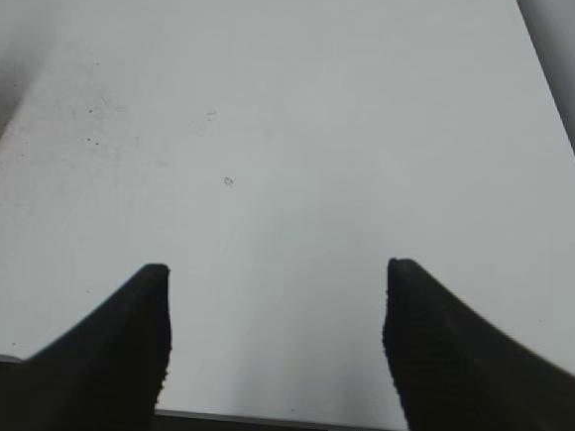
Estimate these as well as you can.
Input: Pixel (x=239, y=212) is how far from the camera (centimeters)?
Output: 39.5 centimeters
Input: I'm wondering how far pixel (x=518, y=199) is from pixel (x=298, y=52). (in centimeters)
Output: 26.4 centimeters
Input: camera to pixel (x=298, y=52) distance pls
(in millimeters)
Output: 515 millimeters
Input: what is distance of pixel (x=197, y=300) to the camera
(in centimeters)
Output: 35.0 centimeters
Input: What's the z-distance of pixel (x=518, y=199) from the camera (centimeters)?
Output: 42.0 centimeters
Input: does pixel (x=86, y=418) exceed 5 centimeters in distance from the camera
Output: yes
